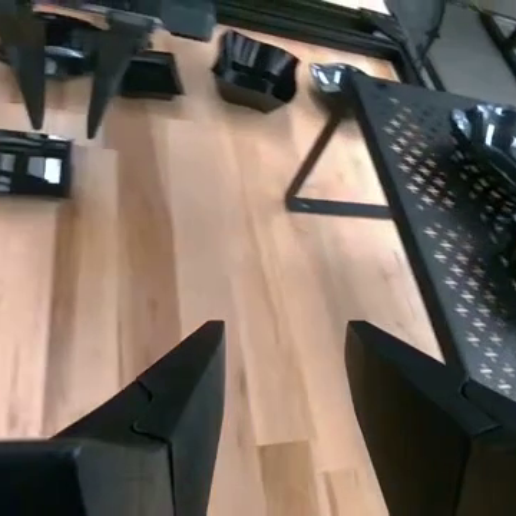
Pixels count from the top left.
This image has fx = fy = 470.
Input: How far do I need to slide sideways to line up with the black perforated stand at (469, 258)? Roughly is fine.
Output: To be in line with the black perforated stand at (469, 258), the fingertips should slide 4in to the right.
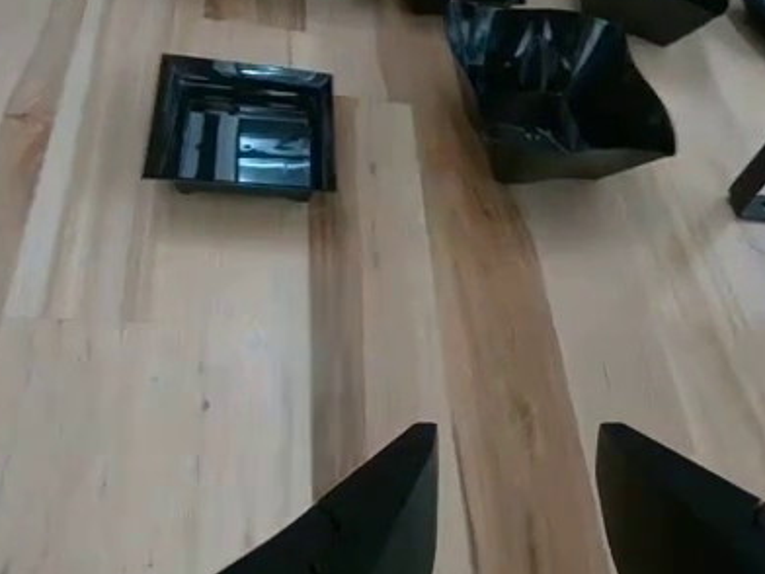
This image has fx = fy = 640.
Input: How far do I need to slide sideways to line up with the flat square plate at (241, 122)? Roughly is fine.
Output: To be in line with the flat square plate at (241, 122), the fingertips should slide 4in to the left.
